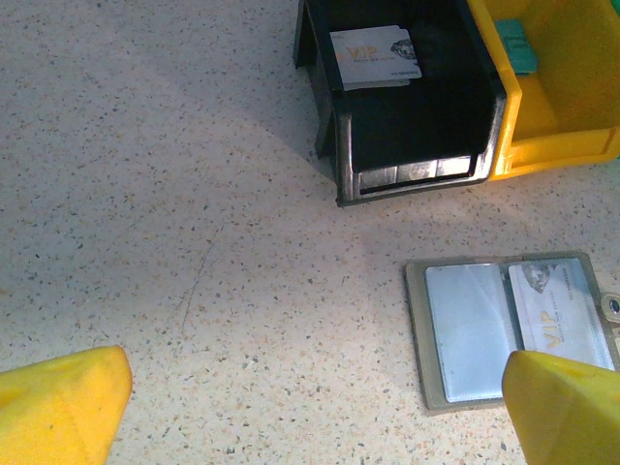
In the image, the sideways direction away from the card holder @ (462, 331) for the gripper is left.
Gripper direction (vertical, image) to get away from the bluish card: down.
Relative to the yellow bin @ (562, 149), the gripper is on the left.
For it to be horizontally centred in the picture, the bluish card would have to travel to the left.
